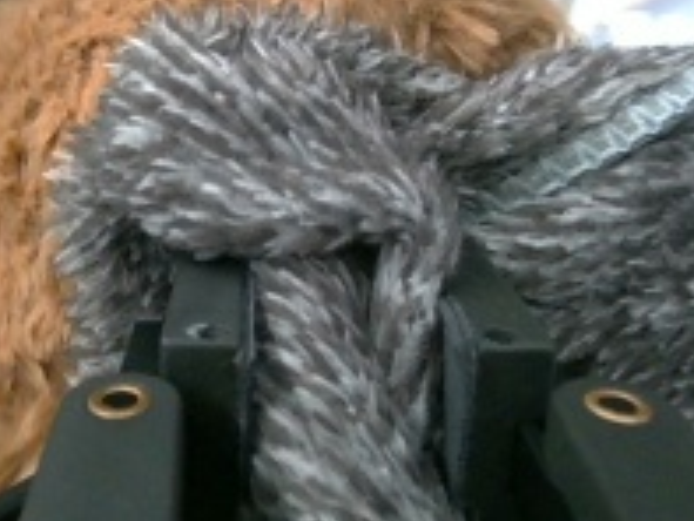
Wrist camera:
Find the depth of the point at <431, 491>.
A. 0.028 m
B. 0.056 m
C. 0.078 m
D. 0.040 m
C. 0.078 m

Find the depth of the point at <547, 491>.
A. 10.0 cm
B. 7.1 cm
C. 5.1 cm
B. 7.1 cm

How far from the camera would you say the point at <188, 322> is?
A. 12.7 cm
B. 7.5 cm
B. 7.5 cm

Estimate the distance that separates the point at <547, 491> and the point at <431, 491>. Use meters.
0.012 m

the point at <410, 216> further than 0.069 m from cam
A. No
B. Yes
B. Yes

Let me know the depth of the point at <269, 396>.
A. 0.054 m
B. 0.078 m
B. 0.078 m

